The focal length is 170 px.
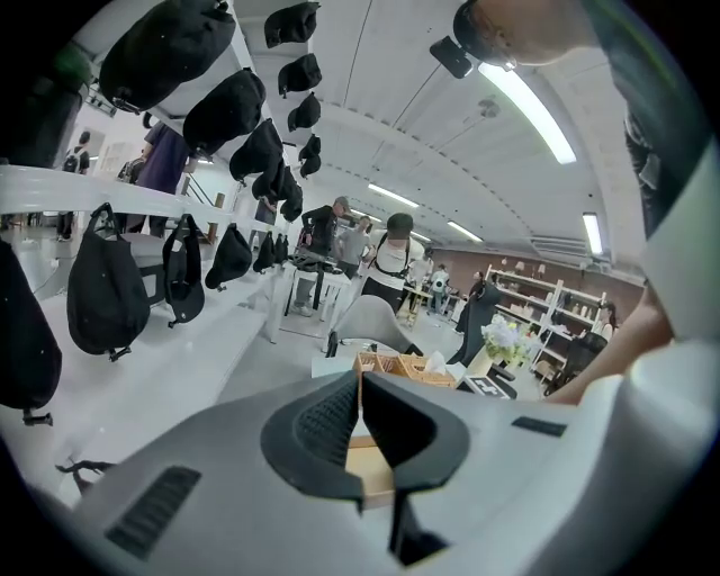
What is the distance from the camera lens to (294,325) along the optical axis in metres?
1.989

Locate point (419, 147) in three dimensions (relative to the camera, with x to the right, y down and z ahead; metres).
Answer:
(0.882, -2.128, 2.056)

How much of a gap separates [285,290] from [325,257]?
1.081m

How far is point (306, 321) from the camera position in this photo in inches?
86.71

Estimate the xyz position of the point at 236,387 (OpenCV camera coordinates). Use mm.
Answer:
(-856, 687, 921)

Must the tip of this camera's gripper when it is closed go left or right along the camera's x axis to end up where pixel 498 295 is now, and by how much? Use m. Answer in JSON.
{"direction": "right", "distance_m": 1.121}

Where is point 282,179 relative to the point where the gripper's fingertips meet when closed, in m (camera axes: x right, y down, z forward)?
(-0.390, -0.591, 0.598)

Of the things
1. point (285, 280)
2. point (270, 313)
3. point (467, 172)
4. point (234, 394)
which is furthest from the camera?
point (467, 172)

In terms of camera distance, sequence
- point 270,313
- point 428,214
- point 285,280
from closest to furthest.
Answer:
point 285,280 < point 270,313 < point 428,214

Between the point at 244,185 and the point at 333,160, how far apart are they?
12.289 ft

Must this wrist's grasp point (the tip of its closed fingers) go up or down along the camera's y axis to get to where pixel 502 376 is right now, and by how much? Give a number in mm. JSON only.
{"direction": "down", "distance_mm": 451}

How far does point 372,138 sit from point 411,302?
3.156 meters

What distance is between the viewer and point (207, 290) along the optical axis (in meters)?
0.675

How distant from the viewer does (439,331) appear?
11.624ft

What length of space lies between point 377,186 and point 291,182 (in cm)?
289.7

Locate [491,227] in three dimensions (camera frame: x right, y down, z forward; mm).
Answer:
(3506, -1635, 3764)

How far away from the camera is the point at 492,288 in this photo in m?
1.098

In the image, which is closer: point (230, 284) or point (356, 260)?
point (230, 284)

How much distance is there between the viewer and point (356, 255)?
291.3 cm

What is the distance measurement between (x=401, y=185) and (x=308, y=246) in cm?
284.7

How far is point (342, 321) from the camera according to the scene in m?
0.908

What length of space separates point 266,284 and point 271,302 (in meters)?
0.392

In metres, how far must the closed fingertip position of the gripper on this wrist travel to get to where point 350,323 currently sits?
0.857

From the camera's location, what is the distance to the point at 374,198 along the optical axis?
4.478 m

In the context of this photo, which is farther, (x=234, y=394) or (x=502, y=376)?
(x=234, y=394)

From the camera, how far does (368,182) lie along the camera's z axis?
3954mm
